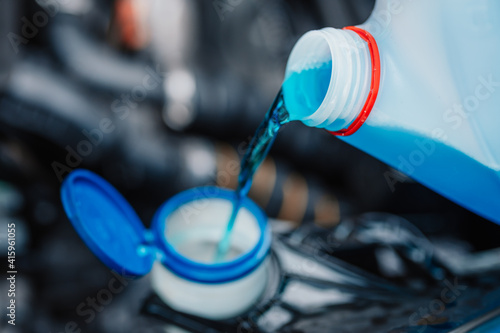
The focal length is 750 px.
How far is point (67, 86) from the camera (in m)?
0.418
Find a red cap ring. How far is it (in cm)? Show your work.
Pixel: (372, 85)
Edge pixels: (353, 133), (372, 36)
Span in pixels = √((372 - 353)² + (133 - 36)²) = 99 px
Real span ≈ 4.0 cm
Depth = focal length · real span / span in pixels = 750 · 4.0 / 99 = 30.3 cm
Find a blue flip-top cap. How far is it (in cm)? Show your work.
Pixel: (106, 223)
Edge pixels: (69, 174), (145, 273)
Span in pixels = √((145 - 69)² + (273 - 174)²) = 125 px
Real span ≈ 6.0 cm
Depth = focal length · real span / span in pixels = 750 · 6.0 / 125 = 36.0 cm
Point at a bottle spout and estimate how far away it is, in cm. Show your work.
Pixel: (327, 78)
Edge pixels: (314, 126), (340, 29)
Span in pixels = √((340 - 314)² + (126 - 29)²) = 100 px
Real span ≈ 4.1 cm
Depth = focal length · real span / span in pixels = 750 · 4.1 / 100 = 30.7 cm
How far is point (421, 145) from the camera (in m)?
0.317
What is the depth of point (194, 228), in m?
0.388
